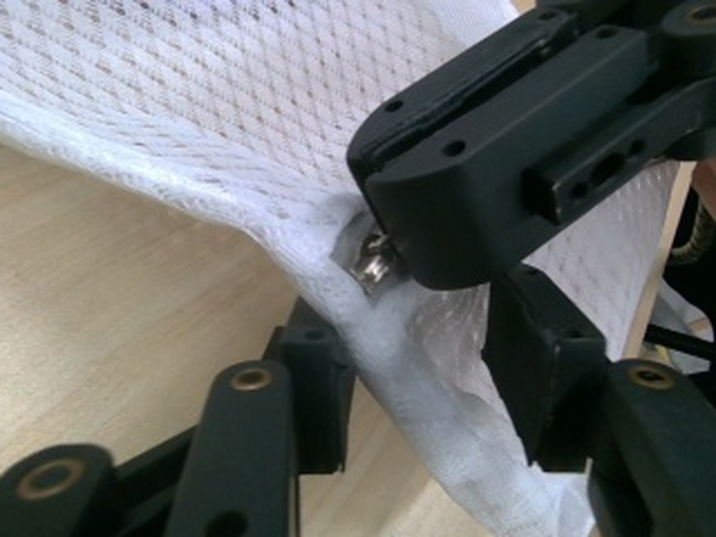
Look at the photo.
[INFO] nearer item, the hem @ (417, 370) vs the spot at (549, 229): the spot at (549, 229)
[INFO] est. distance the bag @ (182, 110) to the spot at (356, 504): 12.1 centimeters
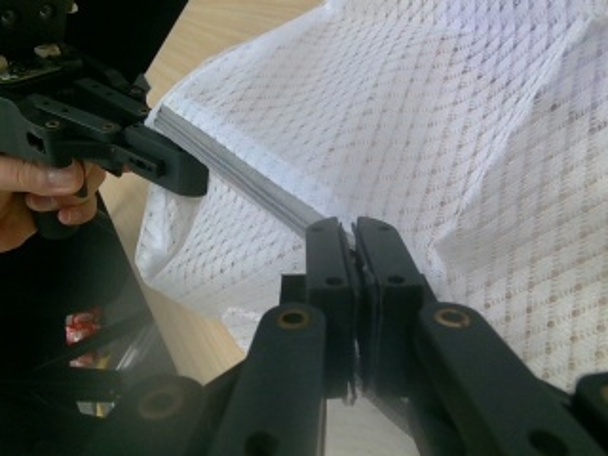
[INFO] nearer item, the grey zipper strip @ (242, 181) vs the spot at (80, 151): the grey zipper strip @ (242, 181)
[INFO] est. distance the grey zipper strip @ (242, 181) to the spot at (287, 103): 4.7 centimeters
